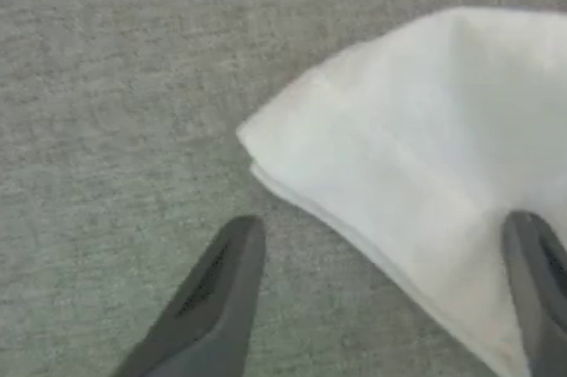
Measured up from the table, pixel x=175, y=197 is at 0 cm.
